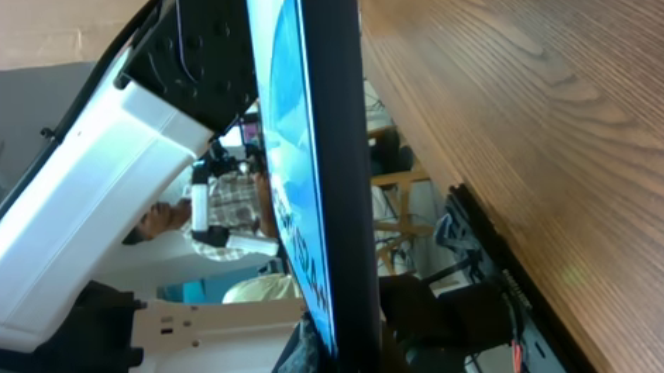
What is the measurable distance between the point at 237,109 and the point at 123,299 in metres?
0.206

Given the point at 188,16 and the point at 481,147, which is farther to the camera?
the point at 481,147

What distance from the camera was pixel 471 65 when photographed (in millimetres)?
474

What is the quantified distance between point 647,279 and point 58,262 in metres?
0.373

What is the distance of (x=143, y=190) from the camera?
0.251 m

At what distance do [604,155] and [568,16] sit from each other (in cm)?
10.8

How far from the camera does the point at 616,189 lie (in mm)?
315

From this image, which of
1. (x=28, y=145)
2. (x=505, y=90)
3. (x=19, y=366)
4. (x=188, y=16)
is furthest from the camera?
(x=28, y=145)

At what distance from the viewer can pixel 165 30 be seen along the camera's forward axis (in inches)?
8.10

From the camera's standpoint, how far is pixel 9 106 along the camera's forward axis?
3.626 meters

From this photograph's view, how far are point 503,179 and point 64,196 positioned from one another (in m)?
0.376

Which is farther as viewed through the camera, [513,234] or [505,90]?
[513,234]

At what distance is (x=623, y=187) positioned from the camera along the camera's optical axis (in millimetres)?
309

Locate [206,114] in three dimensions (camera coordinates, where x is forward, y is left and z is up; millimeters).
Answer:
(229, 62, 36)

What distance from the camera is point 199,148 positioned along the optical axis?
0.241m

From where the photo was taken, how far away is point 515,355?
435 mm

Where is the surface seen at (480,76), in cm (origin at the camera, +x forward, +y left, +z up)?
(46.3, -15.4, 11.4)

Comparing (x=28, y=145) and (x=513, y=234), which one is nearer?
(x=513, y=234)

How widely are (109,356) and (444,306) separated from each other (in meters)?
0.277

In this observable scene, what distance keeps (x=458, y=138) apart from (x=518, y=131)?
11.5cm

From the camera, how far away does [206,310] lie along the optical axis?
37.2 centimetres

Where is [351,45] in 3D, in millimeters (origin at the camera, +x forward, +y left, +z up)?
(56, -3, 17)

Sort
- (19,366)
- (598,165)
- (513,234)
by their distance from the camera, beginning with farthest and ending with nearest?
(513,234) → (598,165) → (19,366)
